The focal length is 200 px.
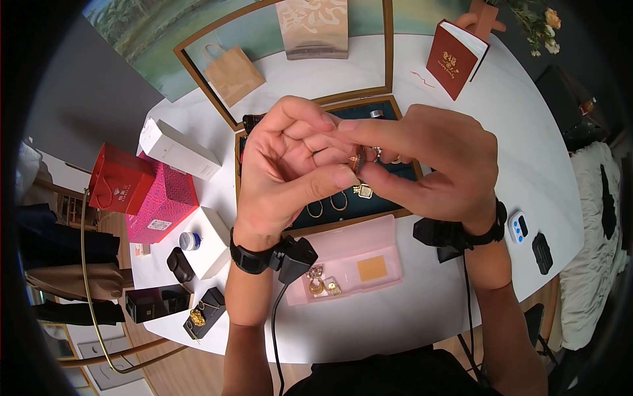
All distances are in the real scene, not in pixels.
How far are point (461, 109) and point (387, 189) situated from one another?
42.0 centimetres

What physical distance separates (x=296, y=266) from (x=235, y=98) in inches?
20.58

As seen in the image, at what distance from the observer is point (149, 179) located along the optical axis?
337mm

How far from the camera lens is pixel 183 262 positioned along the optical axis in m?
0.371

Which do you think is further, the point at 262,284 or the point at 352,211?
the point at 352,211

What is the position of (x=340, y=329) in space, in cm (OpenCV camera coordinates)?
(2.7, 23.7, 33.3)

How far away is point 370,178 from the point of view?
12.9 cm

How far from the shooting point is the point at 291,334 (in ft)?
1.134

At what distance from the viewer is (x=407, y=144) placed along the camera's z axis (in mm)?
90

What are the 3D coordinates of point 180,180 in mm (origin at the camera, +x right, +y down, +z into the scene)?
(-342, -57, 385)

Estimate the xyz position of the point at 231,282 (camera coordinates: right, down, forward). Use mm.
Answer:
(-134, 111, 249)

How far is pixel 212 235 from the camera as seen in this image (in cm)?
34.5

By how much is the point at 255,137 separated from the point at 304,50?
463mm

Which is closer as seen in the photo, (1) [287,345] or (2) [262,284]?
(2) [262,284]

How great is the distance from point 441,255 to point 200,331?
552 mm

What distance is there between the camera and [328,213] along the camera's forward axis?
360mm

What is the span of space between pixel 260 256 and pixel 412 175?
0.170m

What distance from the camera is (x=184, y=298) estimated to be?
1.177 ft

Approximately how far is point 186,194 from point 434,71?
677 mm

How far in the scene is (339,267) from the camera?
35.2 centimetres
